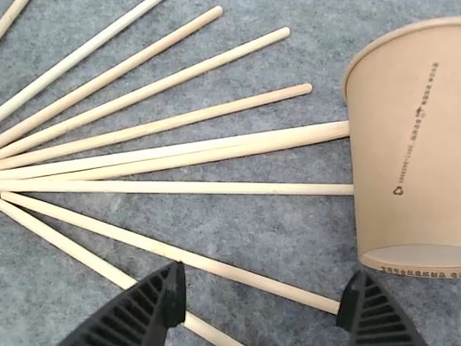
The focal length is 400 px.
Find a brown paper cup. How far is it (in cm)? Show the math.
Location: (417, 86)
Edges: (417, 23), (417, 276)
Apparent size = 276 - 23 = 253 px
Actual size: about 9.4 cm
Depth = focal length * actual size / apparent size = 400 * 9.4 / 253 = 14.9 cm
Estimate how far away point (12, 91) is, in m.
0.217
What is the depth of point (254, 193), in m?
0.190
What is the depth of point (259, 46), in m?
0.230
